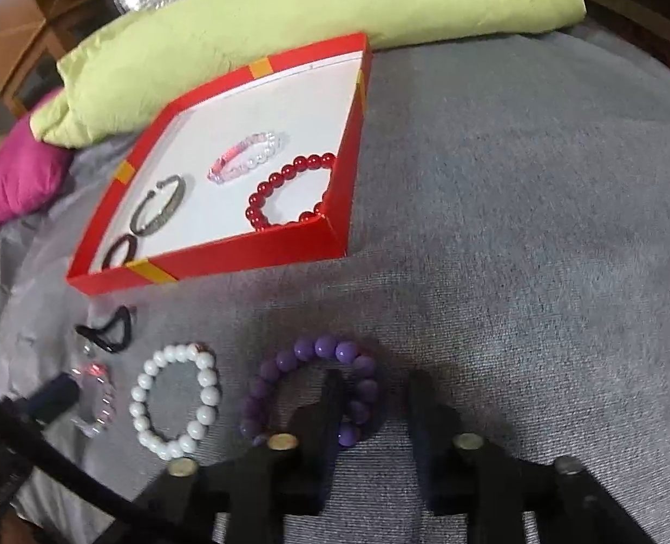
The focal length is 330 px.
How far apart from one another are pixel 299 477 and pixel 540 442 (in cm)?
8.8

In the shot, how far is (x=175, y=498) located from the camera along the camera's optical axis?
0.183ft

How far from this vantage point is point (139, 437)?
145 millimetres

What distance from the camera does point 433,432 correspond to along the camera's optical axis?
0.260ft

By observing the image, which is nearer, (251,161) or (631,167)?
(631,167)

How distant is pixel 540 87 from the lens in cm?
20.1

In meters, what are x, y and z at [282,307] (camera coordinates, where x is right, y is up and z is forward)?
(-0.026, -0.017, 0.162)

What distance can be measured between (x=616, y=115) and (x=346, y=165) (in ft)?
0.692

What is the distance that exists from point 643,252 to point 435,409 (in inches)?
5.28

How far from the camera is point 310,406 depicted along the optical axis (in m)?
0.096

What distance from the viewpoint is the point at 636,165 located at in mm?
136

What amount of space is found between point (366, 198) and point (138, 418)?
18.2cm

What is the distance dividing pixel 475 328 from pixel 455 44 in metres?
0.317

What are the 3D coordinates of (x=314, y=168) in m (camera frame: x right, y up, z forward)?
(-0.014, 0.065, 0.203)

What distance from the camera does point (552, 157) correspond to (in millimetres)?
160

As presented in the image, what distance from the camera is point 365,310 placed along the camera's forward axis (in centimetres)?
14.6

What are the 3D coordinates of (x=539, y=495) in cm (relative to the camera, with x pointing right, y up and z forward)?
(4.7, -5.3, 5.4)

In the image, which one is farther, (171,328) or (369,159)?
(369,159)

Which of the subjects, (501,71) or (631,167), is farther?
(501,71)

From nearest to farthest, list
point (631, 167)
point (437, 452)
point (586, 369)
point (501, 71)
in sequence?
1. point (437, 452)
2. point (586, 369)
3. point (631, 167)
4. point (501, 71)

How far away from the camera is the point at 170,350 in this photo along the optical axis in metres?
0.164

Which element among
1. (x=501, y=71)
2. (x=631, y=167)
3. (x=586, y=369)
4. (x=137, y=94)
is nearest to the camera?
(x=586, y=369)

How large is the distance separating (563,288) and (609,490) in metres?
0.090
